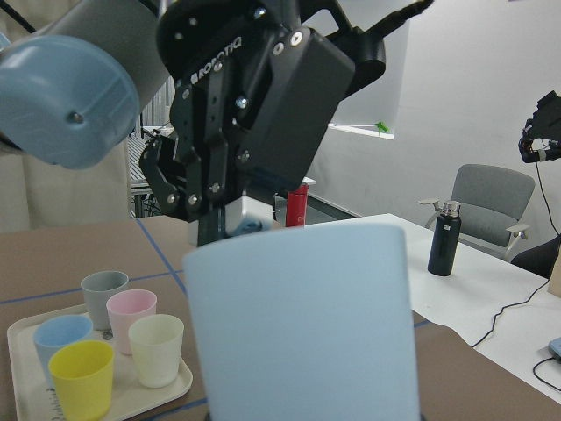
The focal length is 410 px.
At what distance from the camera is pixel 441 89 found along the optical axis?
112.91 inches

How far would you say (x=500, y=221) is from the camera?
7.526ft

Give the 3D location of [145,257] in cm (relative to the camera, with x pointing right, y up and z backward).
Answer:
(-33.8, -12.0, -100.4)

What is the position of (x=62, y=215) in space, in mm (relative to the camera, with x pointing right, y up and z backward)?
(-908, -26, -1680)

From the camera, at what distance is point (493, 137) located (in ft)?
8.444

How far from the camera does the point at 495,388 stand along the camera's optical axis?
24.82 inches

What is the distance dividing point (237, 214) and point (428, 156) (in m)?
3.102

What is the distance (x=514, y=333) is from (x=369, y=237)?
3.398 ft

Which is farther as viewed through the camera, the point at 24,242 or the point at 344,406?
the point at 24,242

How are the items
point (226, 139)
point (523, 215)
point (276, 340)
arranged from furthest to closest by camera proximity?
point (523, 215), point (226, 139), point (276, 340)

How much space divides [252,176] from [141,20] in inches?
6.04

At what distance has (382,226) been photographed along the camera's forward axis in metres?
0.123

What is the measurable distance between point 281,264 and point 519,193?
2.526 m

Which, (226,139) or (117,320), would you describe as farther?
(117,320)

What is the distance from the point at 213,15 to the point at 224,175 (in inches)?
3.13

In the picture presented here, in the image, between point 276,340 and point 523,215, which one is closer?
point 276,340

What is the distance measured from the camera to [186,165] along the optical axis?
190 mm

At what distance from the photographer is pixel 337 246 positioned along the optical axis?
117 millimetres

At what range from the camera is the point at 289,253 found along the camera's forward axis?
11.5cm

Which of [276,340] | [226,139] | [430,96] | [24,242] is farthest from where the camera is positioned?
[430,96]

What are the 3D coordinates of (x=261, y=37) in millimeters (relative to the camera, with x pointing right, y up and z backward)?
(-8, 72, -170)

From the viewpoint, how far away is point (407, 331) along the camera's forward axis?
130 mm

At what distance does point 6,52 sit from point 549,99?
4.283 ft
